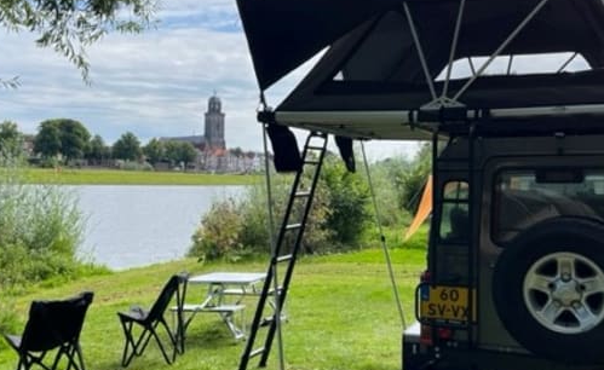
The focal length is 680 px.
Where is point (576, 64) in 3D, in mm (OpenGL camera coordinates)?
(2018, 885, -5062)

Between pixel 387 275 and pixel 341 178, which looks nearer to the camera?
pixel 387 275

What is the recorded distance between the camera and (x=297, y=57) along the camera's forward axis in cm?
454

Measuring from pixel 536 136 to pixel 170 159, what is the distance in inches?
825

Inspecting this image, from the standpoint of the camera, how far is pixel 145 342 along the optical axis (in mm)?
6389

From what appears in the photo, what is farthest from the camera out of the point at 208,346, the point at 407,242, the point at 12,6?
the point at 407,242

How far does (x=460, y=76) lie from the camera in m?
5.18

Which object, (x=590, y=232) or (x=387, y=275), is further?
(x=387, y=275)

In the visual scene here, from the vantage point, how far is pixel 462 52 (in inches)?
215

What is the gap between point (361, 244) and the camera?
52.3ft

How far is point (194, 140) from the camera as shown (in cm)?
2564

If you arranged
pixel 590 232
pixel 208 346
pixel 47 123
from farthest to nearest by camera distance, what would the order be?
pixel 47 123, pixel 208 346, pixel 590 232

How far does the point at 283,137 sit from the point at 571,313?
7.32 feet

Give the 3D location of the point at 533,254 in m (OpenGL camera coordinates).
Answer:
(1.16, -0.35, -3.45)

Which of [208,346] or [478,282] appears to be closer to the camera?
[478,282]

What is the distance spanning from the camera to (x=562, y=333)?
3397mm

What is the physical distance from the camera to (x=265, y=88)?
4.53 m

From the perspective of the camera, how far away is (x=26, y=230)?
13.0m

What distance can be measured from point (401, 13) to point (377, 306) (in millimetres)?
5013

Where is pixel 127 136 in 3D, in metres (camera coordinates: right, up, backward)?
(-6.46, 1.82, -25.06)

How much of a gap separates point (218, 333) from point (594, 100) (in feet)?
16.2

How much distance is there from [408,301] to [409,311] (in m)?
0.63

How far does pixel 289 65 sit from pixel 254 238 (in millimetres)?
10368
